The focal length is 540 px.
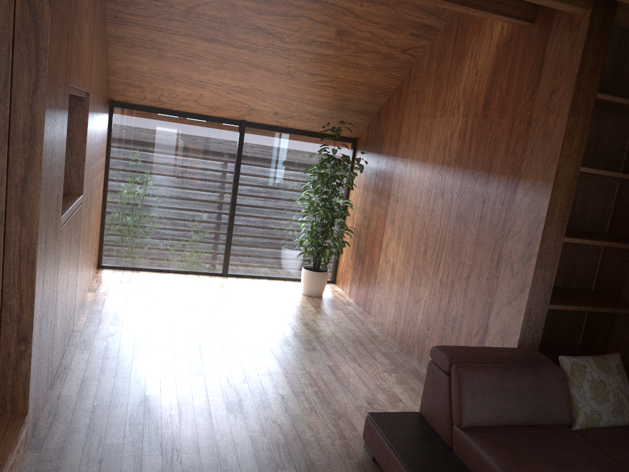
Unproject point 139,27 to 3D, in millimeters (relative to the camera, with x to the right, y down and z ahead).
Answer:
(-1359, -1556, 4016)

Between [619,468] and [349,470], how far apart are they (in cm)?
116

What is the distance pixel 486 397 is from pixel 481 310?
0.90 meters

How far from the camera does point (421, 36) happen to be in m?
4.17

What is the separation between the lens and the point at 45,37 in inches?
79.6

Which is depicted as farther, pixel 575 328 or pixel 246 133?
pixel 246 133

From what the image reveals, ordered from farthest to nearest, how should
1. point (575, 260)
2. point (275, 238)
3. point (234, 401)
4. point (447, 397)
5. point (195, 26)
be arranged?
point (275, 238), point (195, 26), point (575, 260), point (234, 401), point (447, 397)

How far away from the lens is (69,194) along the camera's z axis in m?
3.43

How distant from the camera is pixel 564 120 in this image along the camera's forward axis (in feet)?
9.14

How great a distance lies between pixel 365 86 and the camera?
4.76 metres

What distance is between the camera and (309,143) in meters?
5.49

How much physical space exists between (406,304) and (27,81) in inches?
120

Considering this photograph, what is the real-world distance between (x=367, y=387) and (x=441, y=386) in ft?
2.95

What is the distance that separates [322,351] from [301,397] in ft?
2.52

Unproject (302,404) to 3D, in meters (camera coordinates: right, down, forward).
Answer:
(-0.12, 0.94, 3.09)

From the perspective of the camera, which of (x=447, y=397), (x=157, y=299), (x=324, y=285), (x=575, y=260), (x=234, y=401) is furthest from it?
(x=324, y=285)

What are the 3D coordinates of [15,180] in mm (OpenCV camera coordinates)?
(-1185, -226, 2093)

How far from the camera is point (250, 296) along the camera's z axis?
195 inches

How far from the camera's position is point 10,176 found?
2.08m

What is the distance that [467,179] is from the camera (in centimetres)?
359

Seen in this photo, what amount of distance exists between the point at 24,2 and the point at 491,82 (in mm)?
2589

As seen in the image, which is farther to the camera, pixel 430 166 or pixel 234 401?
pixel 430 166

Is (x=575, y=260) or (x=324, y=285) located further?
(x=324, y=285)
